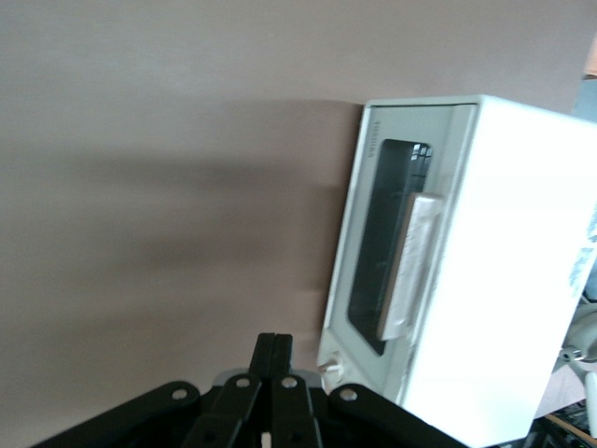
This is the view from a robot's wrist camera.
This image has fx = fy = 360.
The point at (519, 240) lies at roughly 32 cm from the camera.
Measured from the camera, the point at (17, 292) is 37 cm away.
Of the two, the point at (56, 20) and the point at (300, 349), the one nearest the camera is the point at (56, 20).
